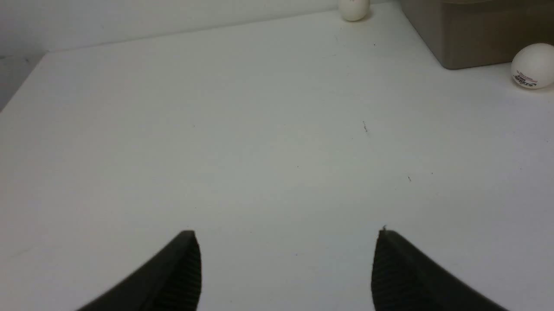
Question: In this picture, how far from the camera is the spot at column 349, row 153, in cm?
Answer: 34.2 cm

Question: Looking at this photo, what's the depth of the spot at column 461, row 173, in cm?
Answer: 31.3 cm

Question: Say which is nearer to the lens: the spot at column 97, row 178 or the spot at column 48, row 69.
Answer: The spot at column 97, row 178

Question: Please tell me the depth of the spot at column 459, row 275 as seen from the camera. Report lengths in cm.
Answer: 25.3 cm

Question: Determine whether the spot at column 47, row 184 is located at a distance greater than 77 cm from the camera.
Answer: No

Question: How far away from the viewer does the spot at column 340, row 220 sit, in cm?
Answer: 29.2 cm

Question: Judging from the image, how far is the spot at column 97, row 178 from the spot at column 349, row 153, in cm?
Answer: 22.6 cm

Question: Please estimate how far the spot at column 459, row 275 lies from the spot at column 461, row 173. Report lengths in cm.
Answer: 9.3 cm

